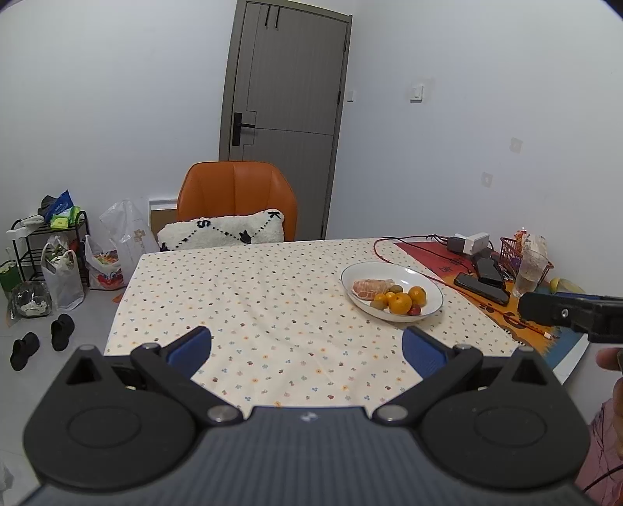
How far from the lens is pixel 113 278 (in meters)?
1.625

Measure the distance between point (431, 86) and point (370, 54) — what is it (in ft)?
2.318

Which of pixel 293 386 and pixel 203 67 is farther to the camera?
pixel 203 67

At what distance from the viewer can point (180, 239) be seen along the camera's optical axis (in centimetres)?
90.3

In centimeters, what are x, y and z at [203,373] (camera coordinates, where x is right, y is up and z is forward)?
(-14.0, -15.3, 34.8)

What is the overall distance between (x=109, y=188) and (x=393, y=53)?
2076mm

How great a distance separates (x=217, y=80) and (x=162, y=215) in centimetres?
101.3

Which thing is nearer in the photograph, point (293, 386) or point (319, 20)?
point (293, 386)

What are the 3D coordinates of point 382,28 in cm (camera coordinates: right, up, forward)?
(49.0, 152.9, 141.7)

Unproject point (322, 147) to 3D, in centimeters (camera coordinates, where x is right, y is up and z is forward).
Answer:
(10.8, 86.7, 212.7)

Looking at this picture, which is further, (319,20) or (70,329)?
(319,20)

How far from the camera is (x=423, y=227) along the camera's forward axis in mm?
1394

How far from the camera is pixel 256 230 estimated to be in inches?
42.35

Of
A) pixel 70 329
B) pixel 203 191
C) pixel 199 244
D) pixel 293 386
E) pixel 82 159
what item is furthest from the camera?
pixel 82 159

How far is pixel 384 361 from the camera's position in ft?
1.325

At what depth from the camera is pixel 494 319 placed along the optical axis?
0.535 meters

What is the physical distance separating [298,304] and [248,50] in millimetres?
1908

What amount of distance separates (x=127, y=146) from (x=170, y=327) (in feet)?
5.816

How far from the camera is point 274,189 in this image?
1.155 meters

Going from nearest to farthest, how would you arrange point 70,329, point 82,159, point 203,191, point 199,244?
1. point 199,244
2. point 203,191
3. point 70,329
4. point 82,159

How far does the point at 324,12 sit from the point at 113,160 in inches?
74.85

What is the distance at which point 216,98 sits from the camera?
1.686 meters

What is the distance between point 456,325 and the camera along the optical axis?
50.5 centimetres
